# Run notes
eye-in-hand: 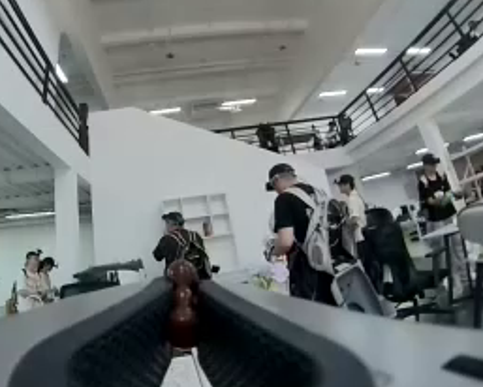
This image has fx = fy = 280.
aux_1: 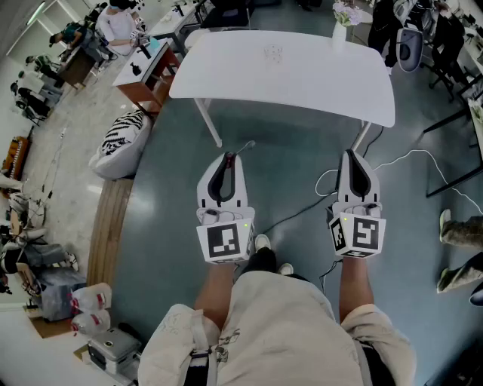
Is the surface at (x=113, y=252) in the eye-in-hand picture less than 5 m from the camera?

Yes.

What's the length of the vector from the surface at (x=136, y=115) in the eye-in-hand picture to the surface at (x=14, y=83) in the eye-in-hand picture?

2.68 m.

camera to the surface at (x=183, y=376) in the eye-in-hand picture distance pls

0.88 m.

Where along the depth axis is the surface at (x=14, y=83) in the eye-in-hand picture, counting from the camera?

1.99 m.

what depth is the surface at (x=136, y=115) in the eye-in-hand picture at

4.62 m.

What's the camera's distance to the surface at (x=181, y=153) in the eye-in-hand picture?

4.64 m.

